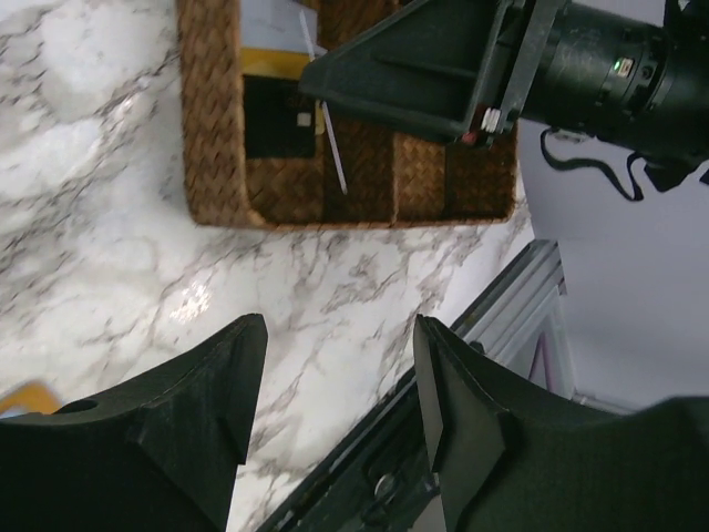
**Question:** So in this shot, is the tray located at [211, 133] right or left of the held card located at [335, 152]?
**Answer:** Left.

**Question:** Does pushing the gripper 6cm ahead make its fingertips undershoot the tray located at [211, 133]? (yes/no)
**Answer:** Yes.

